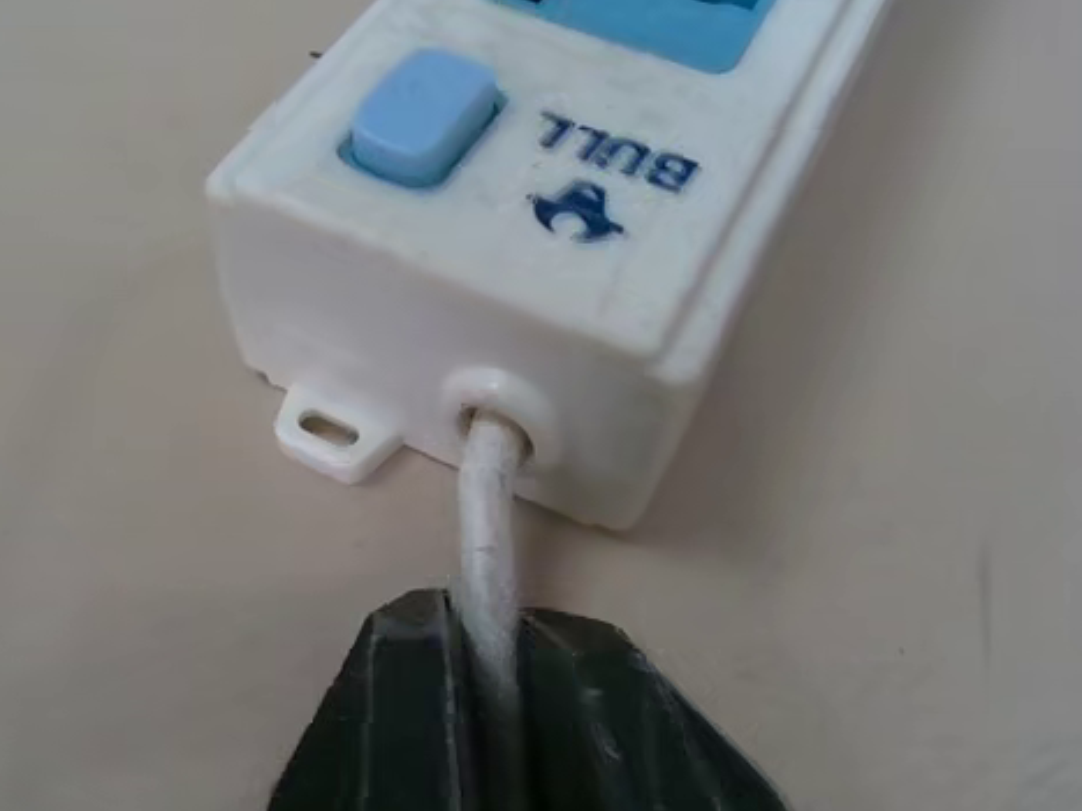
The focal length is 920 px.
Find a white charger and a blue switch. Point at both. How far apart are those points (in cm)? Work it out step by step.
White charger: at (508, 207), depth ≈ 10.7 cm
Blue switch: at (432, 107), depth ≈ 11.0 cm
Difference in the image plane ≈ 1.6 cm
Depth difference = 11.0 - 10.7 = 0.3 cm
Distance = √(difference in the image plane² + depth difference²) = √(1.6² + 0.3²) = 1.6 cm
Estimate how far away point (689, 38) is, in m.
0.12
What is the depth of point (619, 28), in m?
0.12
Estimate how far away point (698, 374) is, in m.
0.10
